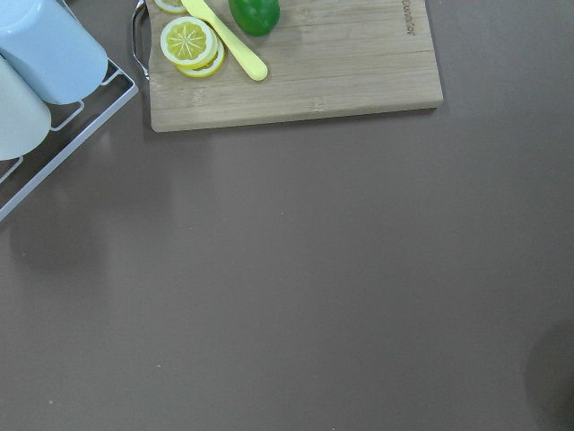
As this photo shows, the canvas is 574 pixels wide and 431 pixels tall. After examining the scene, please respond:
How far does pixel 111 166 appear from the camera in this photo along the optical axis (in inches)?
18.02

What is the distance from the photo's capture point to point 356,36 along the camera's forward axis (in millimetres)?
481

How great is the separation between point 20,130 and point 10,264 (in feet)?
0.52

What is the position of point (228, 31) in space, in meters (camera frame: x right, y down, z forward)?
(-0.066, -0.207, 0.464)

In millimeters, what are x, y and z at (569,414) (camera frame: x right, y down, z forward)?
(293, 204, 429)

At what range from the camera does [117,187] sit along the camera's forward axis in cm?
45.4

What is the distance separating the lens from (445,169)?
472 millimetres

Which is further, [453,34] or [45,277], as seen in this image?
[453,34]

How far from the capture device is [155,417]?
413 mm

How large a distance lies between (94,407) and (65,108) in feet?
1.03

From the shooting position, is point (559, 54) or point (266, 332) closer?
point (266, 332)

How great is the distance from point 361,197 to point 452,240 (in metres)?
0.11

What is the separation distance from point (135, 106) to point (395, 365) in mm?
399

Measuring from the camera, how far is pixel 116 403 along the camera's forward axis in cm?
41.4

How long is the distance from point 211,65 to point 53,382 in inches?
14.44

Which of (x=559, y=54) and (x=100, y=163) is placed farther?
(x=559, y=54)

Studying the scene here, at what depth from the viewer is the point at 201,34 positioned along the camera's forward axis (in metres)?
0.46

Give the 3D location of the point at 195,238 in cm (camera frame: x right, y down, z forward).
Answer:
(-9.9, 2.2, 44.7)

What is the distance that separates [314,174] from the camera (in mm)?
465

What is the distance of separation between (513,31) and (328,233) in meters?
0.34

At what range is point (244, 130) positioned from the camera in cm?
47.1
